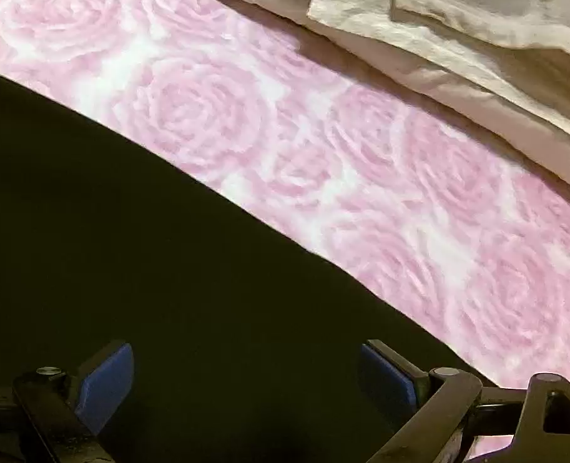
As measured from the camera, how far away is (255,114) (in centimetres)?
34.5

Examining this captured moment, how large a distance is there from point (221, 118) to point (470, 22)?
0.743ft

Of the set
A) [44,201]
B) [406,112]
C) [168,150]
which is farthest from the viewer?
[406,112]

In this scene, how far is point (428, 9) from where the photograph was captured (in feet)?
1.105

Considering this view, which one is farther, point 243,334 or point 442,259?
point 442,259

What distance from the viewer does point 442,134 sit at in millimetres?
402

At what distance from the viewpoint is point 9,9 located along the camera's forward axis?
1.025ft

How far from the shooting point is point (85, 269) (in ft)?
0.709

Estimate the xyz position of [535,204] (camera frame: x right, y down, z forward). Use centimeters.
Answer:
(25.6, -2.7, 41.3)

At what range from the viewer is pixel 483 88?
36.6cm

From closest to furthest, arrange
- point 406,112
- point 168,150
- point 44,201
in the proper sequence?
point 44,201 → point 168,150 → point 406,112

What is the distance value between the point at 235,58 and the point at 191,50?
0.038m

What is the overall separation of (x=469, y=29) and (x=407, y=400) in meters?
0.342

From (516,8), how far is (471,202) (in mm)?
179

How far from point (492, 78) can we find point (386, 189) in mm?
145

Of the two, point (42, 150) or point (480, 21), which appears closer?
point (42, 150)

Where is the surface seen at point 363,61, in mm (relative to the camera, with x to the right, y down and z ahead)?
(77, -158, 404)

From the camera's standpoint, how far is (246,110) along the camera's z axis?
34.3cm

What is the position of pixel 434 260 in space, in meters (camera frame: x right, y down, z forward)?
(0.119, 0.023, 0.348)

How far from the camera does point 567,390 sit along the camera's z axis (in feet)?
0.265

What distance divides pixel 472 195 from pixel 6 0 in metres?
0.456

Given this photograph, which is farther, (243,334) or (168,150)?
(168,150)

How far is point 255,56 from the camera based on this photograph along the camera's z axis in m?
0.366
